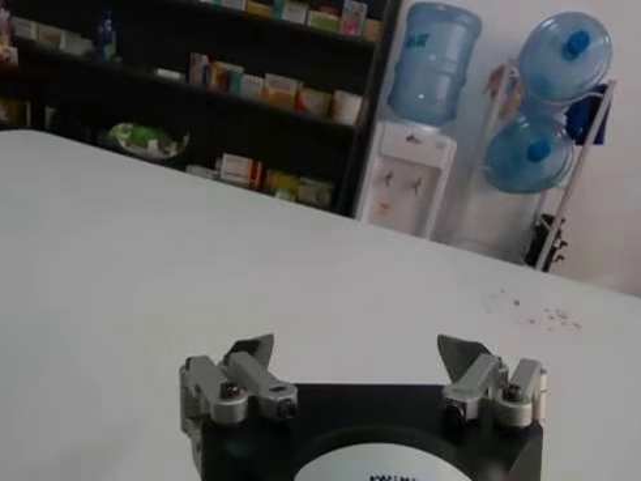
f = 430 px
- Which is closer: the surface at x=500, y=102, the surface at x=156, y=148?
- the surface at x=500, y=102
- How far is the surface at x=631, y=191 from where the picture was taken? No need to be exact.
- 6 feet
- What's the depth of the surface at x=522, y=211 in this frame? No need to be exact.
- 6 feet
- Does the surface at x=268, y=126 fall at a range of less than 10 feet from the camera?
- yes
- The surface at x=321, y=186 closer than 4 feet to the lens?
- no
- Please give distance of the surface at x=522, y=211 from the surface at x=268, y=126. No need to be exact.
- 4 feet
